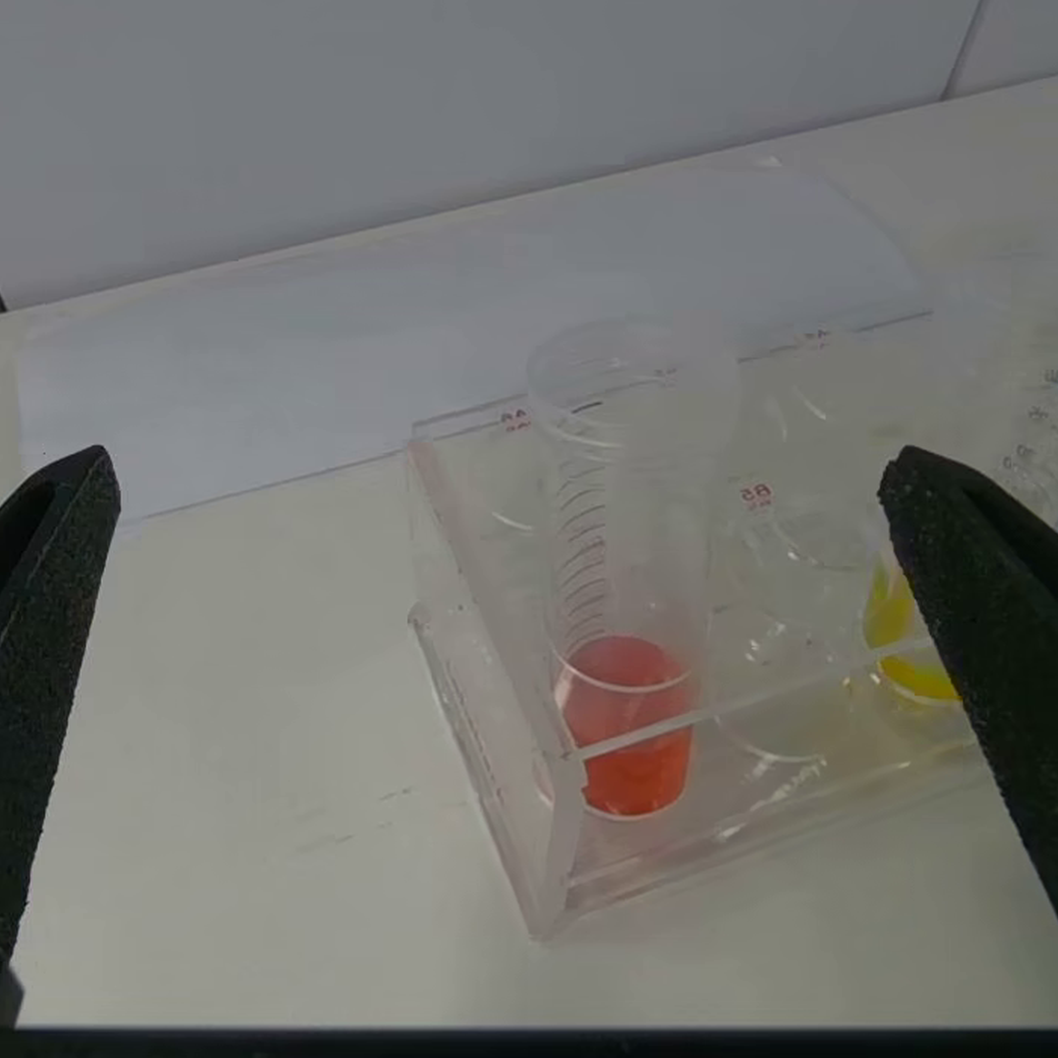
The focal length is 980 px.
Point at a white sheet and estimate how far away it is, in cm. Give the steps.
Location: (432, 335)
Edge pixels: (21, 436), (868, 218)
Size in pixels = √((868 - 21)² + (436 - 218)²) = 875 px
True size ≈ 31.5 cm
Depth = focal length × true size / size in pixels = 980 × 31.5 / 875 = 35.3 cm
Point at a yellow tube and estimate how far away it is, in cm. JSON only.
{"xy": [897, 652], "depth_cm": 20.2}
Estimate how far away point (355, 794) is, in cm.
23.6
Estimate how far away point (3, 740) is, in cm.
8.6
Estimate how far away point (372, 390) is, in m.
0.321
